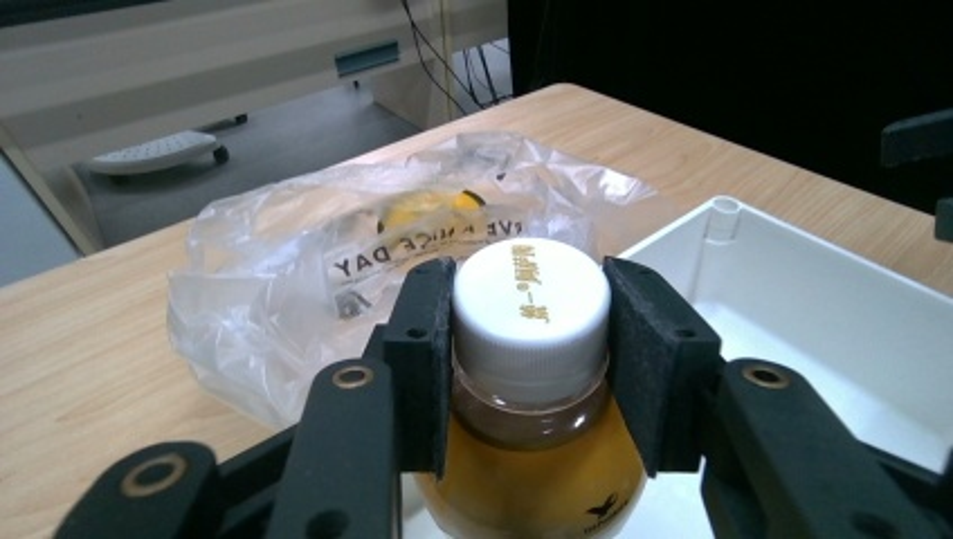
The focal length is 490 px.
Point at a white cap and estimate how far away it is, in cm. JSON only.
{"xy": [531, 286], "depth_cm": 8.6}
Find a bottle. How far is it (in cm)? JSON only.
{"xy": [545, 477], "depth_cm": 8.1}
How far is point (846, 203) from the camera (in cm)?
45.2
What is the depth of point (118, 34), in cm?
110.1
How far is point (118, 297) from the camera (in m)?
0.390
